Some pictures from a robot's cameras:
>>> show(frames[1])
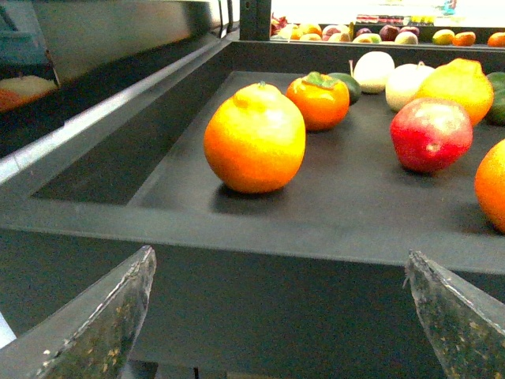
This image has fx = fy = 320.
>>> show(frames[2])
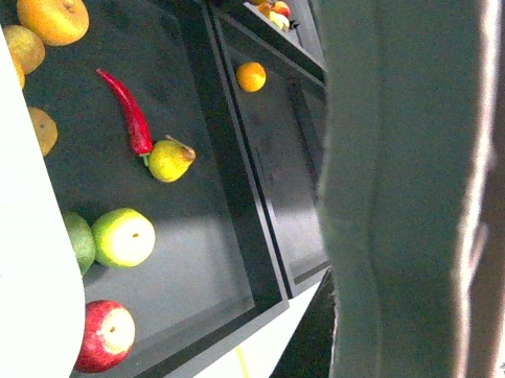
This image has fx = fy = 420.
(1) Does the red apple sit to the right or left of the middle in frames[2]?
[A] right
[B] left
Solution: B
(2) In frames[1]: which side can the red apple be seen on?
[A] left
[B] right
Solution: B
